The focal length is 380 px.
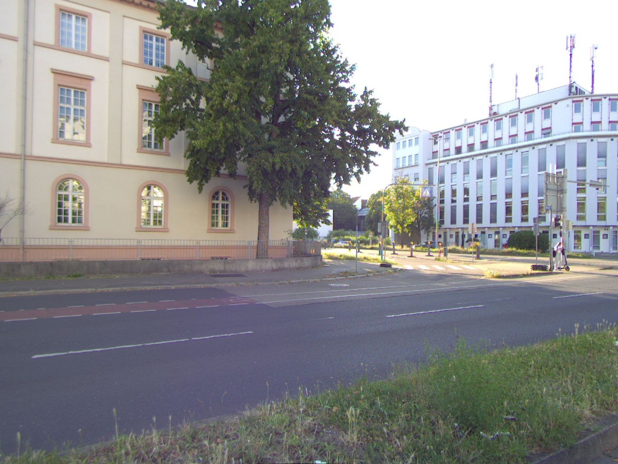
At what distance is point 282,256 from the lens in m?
18.6

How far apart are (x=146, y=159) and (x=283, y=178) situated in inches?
298

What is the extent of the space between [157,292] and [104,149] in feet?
34.8

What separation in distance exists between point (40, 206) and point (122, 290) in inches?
349

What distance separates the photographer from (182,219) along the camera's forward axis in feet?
65.2

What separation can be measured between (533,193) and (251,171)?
55.1 meters

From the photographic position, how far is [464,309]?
816 cm

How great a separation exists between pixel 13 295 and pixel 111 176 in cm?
938

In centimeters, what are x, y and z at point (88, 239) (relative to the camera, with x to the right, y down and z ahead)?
(-1034, 37, 1775)

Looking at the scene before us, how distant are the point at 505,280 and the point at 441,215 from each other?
56.9m

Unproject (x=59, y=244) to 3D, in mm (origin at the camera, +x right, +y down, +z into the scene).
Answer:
(-11310, 526, 17125)

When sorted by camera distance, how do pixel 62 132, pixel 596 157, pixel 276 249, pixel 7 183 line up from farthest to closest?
1. pixel 596 157
2. pixel 276 249
3. pixel 62 132
4. pixel 7 183

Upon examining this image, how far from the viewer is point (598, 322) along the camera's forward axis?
22.4ft

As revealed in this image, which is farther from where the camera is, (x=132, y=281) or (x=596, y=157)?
(x=596, y=157)

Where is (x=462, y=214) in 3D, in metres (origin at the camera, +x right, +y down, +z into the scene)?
(26.66, -2.89, 66.05)

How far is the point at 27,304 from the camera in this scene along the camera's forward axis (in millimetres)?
8548

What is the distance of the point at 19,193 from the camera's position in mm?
16369

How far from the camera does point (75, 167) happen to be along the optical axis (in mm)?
17495

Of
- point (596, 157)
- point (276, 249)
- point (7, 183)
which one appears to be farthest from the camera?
point (596, 157)

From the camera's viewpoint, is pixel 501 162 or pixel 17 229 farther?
pixel 501 162

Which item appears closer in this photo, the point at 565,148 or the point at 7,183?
the point at 7,183

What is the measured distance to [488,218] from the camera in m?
62.7

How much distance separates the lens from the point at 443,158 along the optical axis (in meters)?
69.1
